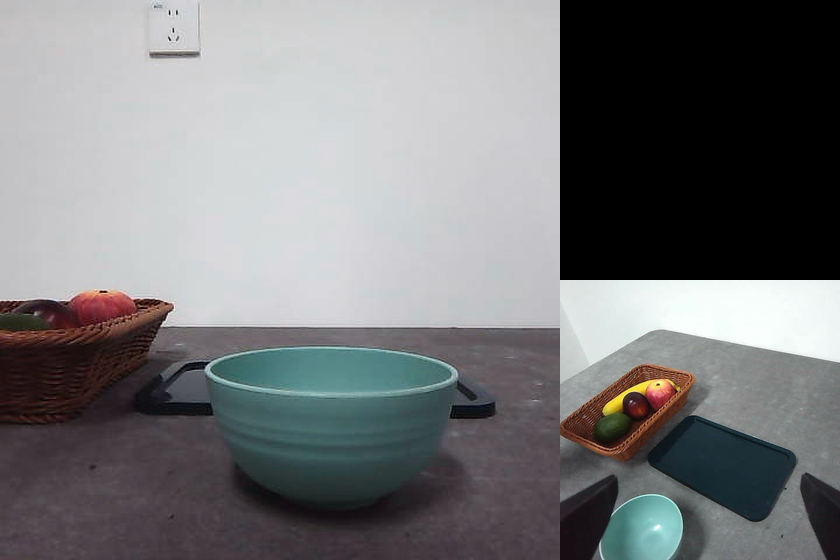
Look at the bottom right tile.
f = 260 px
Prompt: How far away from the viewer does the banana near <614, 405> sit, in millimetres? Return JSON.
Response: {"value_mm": 630}

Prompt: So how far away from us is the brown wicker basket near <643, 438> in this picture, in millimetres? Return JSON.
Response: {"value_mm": 566}

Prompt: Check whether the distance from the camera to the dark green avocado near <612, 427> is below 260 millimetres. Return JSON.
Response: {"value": false}

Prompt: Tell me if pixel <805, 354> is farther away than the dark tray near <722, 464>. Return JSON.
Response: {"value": true}

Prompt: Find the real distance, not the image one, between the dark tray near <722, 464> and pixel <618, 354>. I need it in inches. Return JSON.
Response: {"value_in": 24.4}

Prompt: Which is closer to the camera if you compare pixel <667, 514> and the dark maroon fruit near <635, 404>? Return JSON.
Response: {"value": "pixel <667, 514>"}

